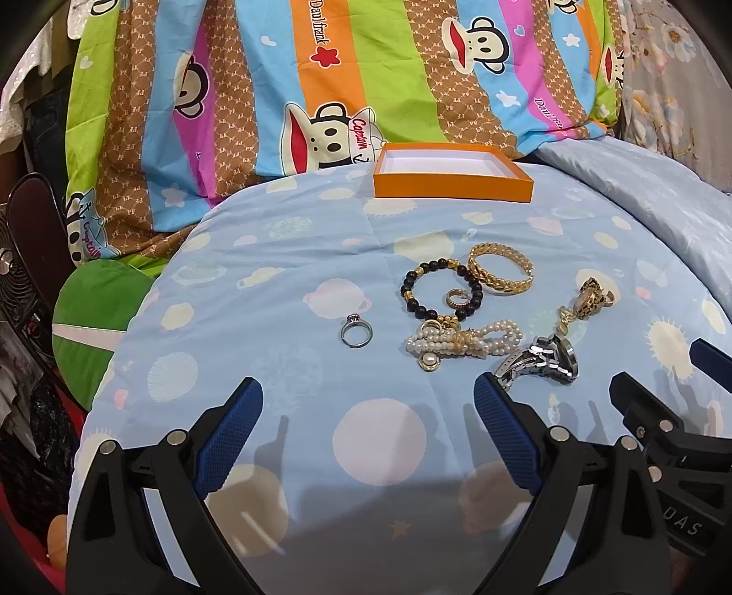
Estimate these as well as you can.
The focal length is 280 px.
**At what distance from the camera does the spot at pixel x=345, y=375 appear?**
Approximately 158 mm

**Which would the camera see as farther away: the spot at pixel x=243, y=492 or the spot at pixel x=583, y=272?**
The spot at pixel x=583, y=272

**Tell which is farther away: the spot at pixel x=493, y=405 or the spot at pixel x=316, y=332.**
The spot at pixel x=316, y=332

**How far is the spot at pixel x=243, y=492 to the spot at pixel x=345, y=375?**
Approximately 89 mm

**Give me the depth of the spot at pixel x=445, y=498.**
Approximately 99 mm

**Does the spot at pixel x=288, y=321 lie beyond 90 mm of the camera? Yes or no?**
Yes

**How far is it from the spot at pixel x=583, y=272 over to the spot at pixel x=288, y=321?**
Approximately 252 mm

**Length of the straight line joining the spot at pixel x=445, y=498 and the spot at pixel x=493, y=405?**
Approximately 52 mm

